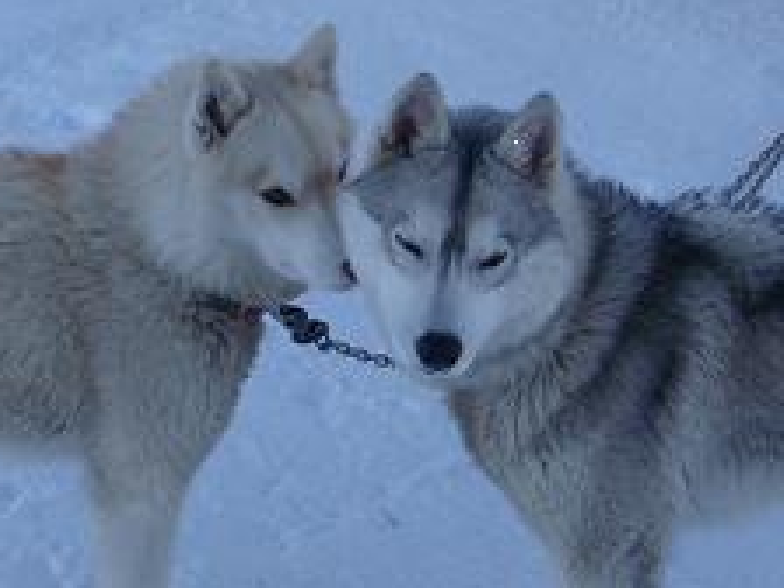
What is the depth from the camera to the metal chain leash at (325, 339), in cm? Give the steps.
Edges: (277, 305), (390, 368)
Physical size across the view ≈ 28.2 cm
Size in pixels = √((390 − 277)² + (368 − 305)²) = 129 px
Focal length ≈ 2010 px
Distance from the camera = focal length × physical size / size in pixels = 2010 × 28.2 / 129 = 439.4 cm
